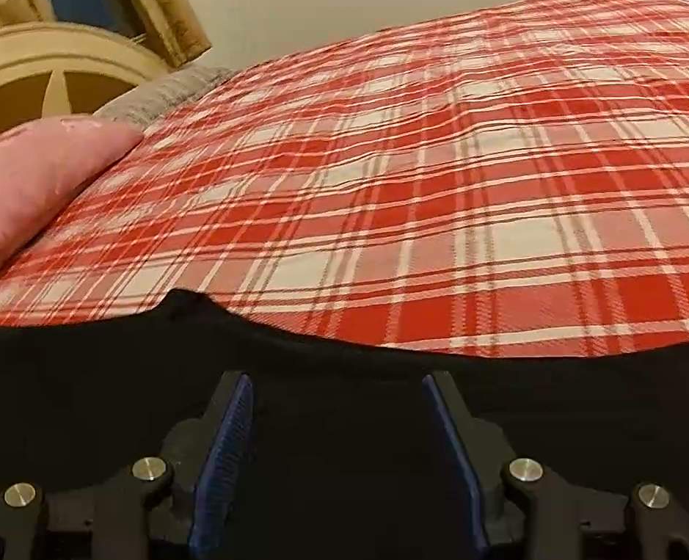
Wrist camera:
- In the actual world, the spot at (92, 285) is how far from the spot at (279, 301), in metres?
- 0.254 metres
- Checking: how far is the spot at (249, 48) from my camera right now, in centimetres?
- 183.7 centimetres
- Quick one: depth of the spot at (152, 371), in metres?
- 0.263 metres
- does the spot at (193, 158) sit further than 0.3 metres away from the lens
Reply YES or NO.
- YES
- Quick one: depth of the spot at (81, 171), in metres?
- 0.779 metres
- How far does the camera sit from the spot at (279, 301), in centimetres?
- 31.6 centimetres
